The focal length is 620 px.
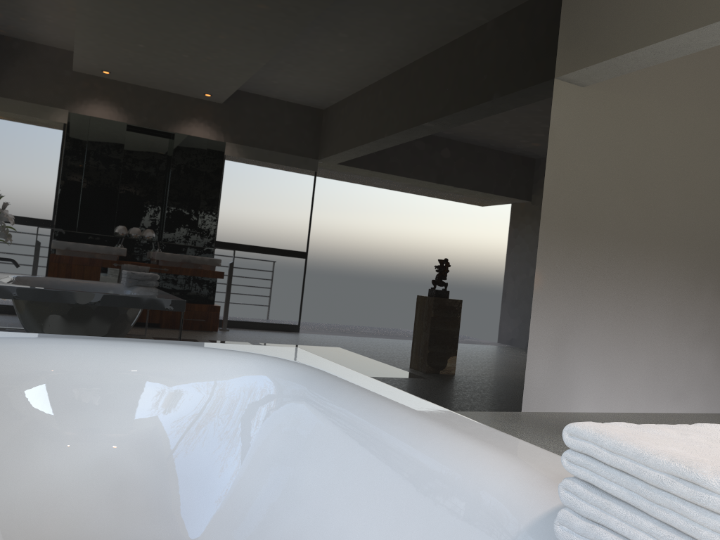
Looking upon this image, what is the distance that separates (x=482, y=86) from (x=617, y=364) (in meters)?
2.29

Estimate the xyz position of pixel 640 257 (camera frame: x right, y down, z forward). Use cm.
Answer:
(213, -5, 473)

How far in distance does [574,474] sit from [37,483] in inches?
58.1

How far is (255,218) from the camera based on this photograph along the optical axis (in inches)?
135

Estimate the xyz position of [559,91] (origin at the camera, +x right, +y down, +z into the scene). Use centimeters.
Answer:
(139, -120, 435)

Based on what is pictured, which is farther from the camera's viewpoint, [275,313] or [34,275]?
[275,313]

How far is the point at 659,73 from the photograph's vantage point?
4.77 m

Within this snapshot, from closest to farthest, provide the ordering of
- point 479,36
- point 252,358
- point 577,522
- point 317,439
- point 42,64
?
point 577,522
point 317,439
point 252,358
point 42,64
point 479,36

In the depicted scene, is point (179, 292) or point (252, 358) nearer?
point (252, 358)

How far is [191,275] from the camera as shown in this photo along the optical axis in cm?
329

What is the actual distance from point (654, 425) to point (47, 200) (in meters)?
2.93

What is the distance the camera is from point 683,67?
192 inches

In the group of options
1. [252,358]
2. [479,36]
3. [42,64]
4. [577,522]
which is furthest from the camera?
[479,36]

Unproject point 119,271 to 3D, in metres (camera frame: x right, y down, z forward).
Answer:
(-1.21, 0.04, 3.13)

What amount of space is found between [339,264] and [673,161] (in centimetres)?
294

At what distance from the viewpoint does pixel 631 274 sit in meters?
4.68

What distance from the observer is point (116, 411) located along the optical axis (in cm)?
184

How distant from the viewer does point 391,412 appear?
1357 millimetres

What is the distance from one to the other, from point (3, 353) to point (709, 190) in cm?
513

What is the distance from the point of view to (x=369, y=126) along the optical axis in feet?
12.2

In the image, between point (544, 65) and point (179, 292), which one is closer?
point (179, 292)

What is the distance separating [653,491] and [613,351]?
14.2ft

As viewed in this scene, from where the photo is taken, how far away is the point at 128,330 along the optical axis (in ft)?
10.4
